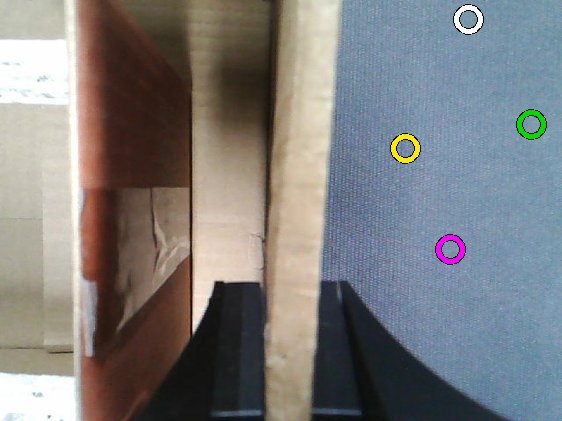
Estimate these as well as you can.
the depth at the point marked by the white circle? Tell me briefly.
Maybe 0.259 meters.
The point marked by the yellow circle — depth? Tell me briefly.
About 0.265 meters.
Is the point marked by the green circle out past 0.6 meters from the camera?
no
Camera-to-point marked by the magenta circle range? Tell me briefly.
0.255 meters, roughly.
